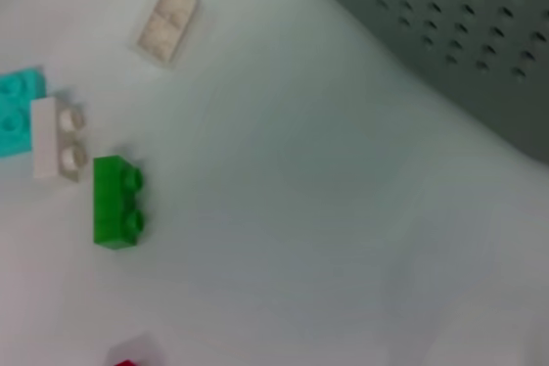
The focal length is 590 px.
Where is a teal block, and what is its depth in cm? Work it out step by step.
Location: (22, 86)
Edges: (22, 70), (22, 152)
Apparent size = 152 - 70 = 82 px
Actual size ≈ 3.3 cm
Depth = focal length * actual size / apparent size = 590 * 3.3 / 82 = 23.7 cm
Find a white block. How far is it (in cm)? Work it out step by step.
Location: (60, 156)
Edges: (56, 98), (60, 177)
Apparent size = sqrt((60 - 56)^2 + (177 - 98)^2) = 79 px
Actual size ≈ 3.1 cm
Depth = focal length * actual size / apparent size = 590 * 3.1 / 79 = 23.2 cm
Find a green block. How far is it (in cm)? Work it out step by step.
Location: (118, 180)
Edges: (118, 157), (118, 248)
Apparent size = 248 - 157 = 91 px
Actual size ≈ 3.3 cm
Depth = focal length * actual size / apparent size = 590 * 3.3 / 91 = 21.4 cm
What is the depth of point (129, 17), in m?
0.251
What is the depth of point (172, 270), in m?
0.215
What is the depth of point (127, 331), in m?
0.209
